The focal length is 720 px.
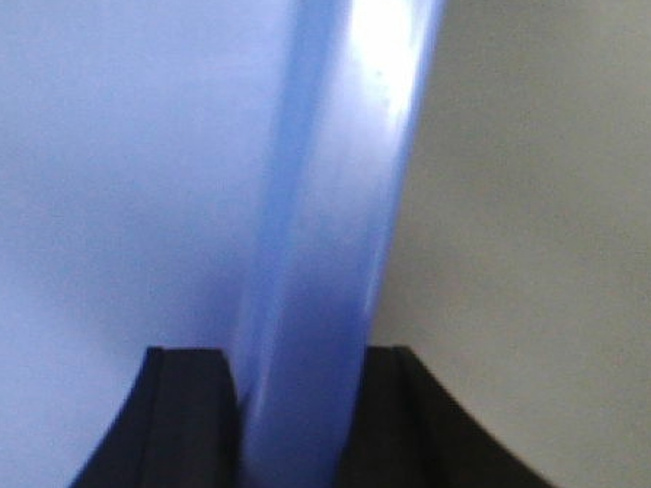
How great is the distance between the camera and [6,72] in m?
0.158

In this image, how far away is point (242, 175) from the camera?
0.530 ft

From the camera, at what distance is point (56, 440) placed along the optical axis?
18.1 centimetres

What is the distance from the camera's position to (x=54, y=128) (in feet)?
0.532

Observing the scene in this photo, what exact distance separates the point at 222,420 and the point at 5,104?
0.106 metres

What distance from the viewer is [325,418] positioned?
9.4 cm

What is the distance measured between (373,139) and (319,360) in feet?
0.101

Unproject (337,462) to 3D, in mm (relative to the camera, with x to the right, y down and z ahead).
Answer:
(1, 26, 89)

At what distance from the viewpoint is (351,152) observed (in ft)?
0.325

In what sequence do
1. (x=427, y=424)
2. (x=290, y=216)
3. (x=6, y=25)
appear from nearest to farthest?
(x=427, y=424) < (x=290, y=216) < (x=6, y=25)

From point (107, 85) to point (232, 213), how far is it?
4.1 cm

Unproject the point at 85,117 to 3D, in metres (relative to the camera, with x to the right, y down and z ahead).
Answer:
(-0.055, -0.029, 0.161)

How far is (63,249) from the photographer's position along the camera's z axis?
0.171 m

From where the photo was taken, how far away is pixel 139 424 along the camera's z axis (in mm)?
89

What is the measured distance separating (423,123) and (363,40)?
18.2 centimetres

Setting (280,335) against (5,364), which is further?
(5,364)

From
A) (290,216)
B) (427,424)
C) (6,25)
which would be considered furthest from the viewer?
(6,25)

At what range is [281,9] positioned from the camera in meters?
0.149

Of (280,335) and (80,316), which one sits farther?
(80,316)

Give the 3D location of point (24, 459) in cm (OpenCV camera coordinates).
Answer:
(-7.6, 5.5, 18.2)

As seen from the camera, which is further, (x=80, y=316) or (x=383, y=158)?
(x=80, y=316)

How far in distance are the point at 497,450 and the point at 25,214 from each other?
0.415 ft
